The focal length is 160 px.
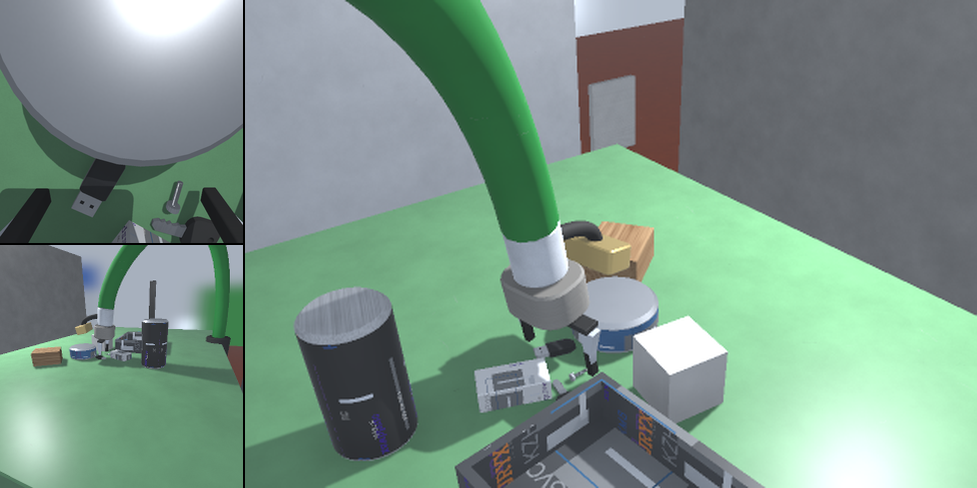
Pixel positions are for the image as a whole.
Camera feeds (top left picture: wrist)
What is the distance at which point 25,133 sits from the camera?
0.081 m

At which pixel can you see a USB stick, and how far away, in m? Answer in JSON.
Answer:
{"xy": [97, 186], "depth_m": 0.078}

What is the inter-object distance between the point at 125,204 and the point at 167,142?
61 millimetres

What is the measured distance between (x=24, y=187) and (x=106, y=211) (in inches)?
1.77

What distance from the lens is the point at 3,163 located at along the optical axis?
8.4 cm

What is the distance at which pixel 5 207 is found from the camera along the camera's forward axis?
89mm

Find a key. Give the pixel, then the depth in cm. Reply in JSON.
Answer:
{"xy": [189, 230], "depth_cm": 9.0}

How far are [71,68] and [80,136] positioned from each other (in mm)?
18

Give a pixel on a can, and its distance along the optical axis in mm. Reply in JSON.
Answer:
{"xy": [141, 70], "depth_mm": 41}

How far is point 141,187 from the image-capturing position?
3.44 inches

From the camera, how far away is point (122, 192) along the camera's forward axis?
3.46 inches

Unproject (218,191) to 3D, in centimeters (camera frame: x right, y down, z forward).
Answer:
(5.5, 3.9, 8.8)

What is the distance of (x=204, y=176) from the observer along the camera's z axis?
0.086 metres

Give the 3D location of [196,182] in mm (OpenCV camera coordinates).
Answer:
(41, 33, 87)

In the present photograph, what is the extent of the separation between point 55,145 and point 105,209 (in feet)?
0.146

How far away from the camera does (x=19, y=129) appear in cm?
8.1

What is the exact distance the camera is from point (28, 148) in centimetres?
8.3

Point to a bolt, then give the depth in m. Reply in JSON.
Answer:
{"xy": [173, 203], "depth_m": 0.084}
